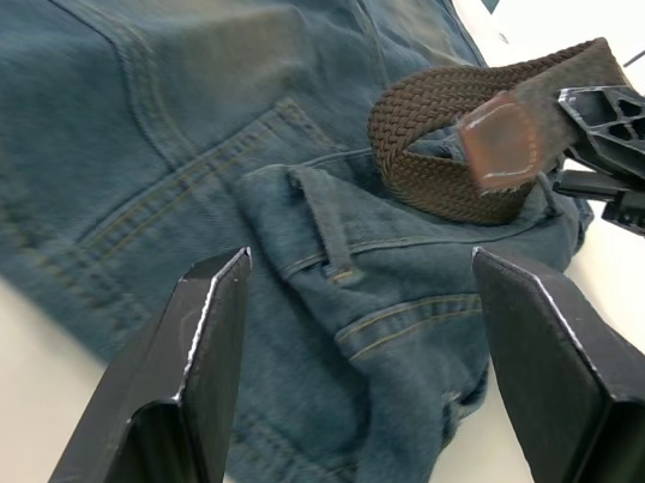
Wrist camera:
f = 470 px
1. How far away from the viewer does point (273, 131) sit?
8.5 inches.
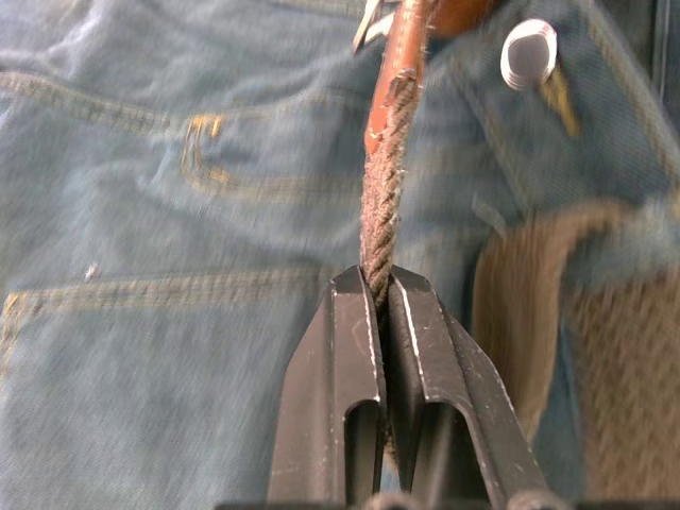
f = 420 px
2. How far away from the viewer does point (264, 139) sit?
7.2 inches.
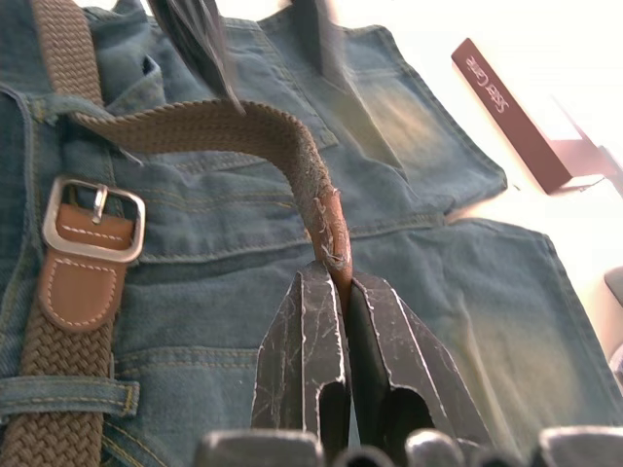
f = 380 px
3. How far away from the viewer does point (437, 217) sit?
13.7 inches.
